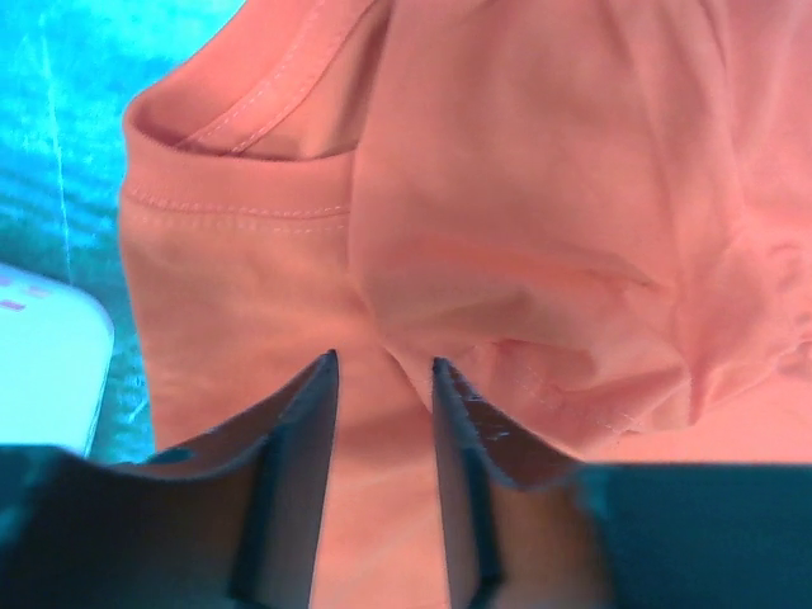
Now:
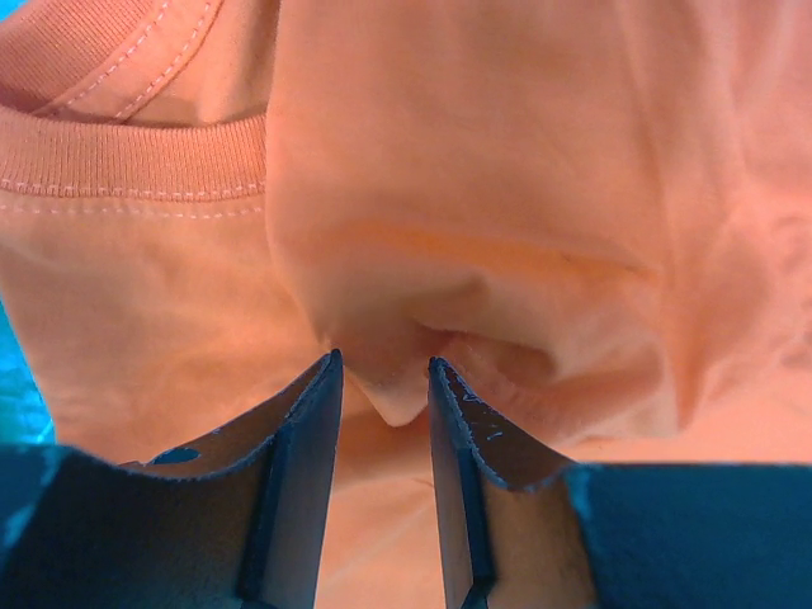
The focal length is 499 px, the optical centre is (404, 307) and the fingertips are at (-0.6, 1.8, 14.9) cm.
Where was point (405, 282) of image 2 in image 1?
[460, 290]
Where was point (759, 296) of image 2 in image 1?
[756, 310]
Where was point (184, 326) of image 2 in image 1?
[267, 323]
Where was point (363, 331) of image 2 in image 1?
[418, 333]
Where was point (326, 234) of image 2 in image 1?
[394, 249]
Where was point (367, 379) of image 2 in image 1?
[417, 377]
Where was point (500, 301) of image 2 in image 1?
[536, 310]
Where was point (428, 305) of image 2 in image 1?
[477, 310]
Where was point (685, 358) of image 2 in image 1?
[694, 362]
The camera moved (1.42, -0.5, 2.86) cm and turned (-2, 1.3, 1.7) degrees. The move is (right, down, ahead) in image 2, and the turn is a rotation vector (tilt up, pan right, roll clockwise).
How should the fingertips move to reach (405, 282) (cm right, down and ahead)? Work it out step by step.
In image 1: (460, 290)
Lens distortion: small
Without the rotation = (460, 290) rotated by (2, -1.3, -1.7) degrees = (448, 271)
Disparity in x = 448 - 405 = 43 px
Pixels from centre = 448 - 404 = 44 px
Depth = (focal length · move right - pixels from centre · move ahead) / disparity = (499 · 1.42 - 44 · 2.86) / 43 = (708.58 - 125.84) / 43 = 582.74 / 43 = 13.6 cm
Right of the camera = (x - centre x) · depth / focal length = (405 - 404) · 13.6 / 499 = 0.0 cm
Down from the camera = (y - centre y) · depth / focal length = (282 - 307) · 13.6 / 499 = -0.7 cm
Offset = (right, down, depth) - fingertips = (0.0, -0.7, 13.6) - (-0.6, 1.8, 14.9) = (0.6, -2.5, -1.3) cm
Would the fingertips close on that exact spot? no
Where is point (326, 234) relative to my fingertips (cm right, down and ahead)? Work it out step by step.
In image 1: (394, 249)
Lens distortion: small
Without the rotation = (394, 249) rotated by (2, -1.3, -1.7) degrees = (381, 232)
Disparity in x = 381 - 326 = 55 px
Pixels from centre = 381 - 404 = -23 px
Depth = (focal length · move right - pixels from centre · move ahead) / disparity = (499 · 1.42 - (-23) · 2.86) / 55 = (708.58 - (-65.78)) / 55 = 774.36 / 55 = 14.1 cm
Right of the camera = (x - centre x) · depth / focal length = (326 - 404) · 14.1 / 499 = -2.2 cm
Down from the camera = (y - centre y) · depth / focal length = (234 - 307) · 14.1 / 499 = -2.1 cm
Offset = (right, down, depth) - fingertips = (-2.2, -2.1, 14.1) - (-0.6, 1.8, 14.9) = (-1.6, -3.9, -0.8) cm
Would the fingertips close on that exact spot? no
